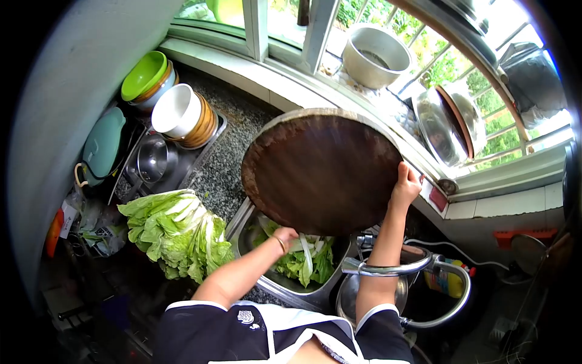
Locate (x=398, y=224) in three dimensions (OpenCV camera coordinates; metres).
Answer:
(0.229, 0.077, 0.360)

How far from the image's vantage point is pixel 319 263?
587 mm

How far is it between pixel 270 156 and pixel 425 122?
0.49 m

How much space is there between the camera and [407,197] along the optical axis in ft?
1.14

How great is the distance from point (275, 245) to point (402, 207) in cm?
32.8

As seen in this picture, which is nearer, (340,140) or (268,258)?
(340,140)

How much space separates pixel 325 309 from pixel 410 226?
17.14 inches

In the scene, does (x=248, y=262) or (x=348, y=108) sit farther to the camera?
(x=348, y=108)

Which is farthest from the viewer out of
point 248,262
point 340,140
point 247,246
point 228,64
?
point 247,246

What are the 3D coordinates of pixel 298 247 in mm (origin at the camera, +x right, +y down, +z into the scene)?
(12, 193, 606)

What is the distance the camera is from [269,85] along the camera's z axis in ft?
1.48

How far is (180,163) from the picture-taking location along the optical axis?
1.850ft

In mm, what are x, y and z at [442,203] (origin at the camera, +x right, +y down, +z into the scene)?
(476, 46, 461)

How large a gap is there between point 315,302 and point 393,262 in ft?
1.04

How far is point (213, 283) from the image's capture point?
32.0cm

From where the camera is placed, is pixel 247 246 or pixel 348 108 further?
pixel 247 246

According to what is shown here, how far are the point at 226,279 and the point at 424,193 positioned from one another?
1.940ft

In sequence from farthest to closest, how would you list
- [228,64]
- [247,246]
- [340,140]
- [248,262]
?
[247,246], [228,64], [248,262], [340,140]

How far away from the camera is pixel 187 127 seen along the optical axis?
15.91 inches

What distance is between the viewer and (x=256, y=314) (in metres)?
0.23

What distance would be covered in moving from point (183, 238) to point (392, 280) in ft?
1.72

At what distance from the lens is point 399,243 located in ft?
1.18

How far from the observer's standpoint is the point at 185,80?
1.894 ft
